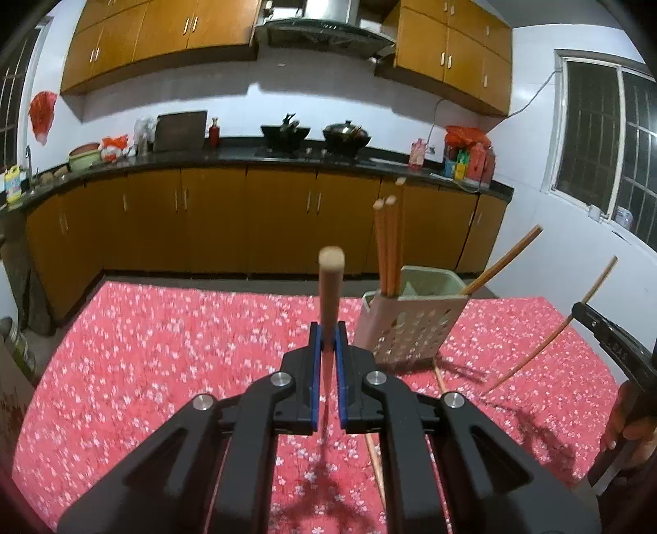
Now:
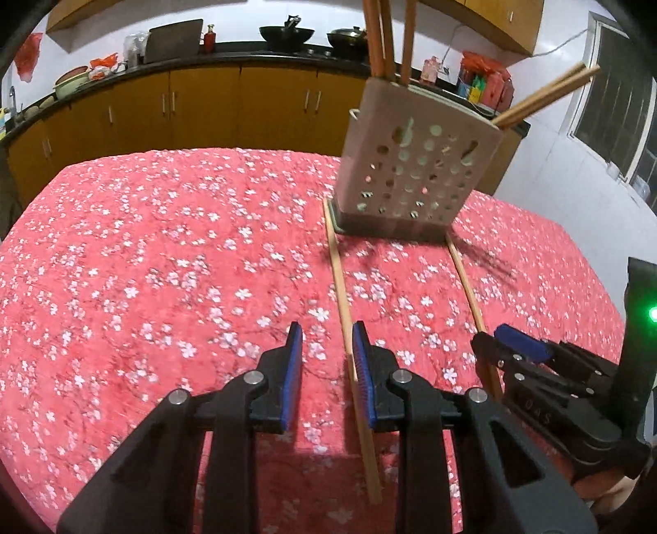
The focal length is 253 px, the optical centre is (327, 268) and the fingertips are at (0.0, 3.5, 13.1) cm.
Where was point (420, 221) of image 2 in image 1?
[412, 359]
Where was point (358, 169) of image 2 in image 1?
[370, 342]
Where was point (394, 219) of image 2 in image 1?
[395, 362]
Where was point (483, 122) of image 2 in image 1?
[453, 298]
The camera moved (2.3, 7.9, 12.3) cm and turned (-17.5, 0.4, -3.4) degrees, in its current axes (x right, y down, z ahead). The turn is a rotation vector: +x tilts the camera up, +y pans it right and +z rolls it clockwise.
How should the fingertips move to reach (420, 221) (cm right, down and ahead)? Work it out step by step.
Same point in image 1: (412, 359)
Lens distortion: too large to triangulate
Estimated depth ≈ 23.7 cm
Right of the camera ≈ 9.3 cm
Down from the camera ≈ -4.6 cm
Offset = (right, down, depth) - fingertips = (9.3, -4.6, 23.7) - (0.0, 3.5, 13.1) = (9.3, -8.1, 10.6) cm
Between the fingers? no
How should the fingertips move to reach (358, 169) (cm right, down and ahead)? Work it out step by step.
Same point in image 1: (370, 342)
Lens distortion: too large to triangulate
Estimated depth ≈ 18.9 cm
Right of the camera ≈ 2.4 cm
Down from the camera ≈ -7.8 cm
Offset = (right, down, depth) - fingertips = (2.4, -7.8, 18.9) - (0.0, 3.5, 13.1) = (2.4, -11.3, 5.8) cm
Between the fingers? no
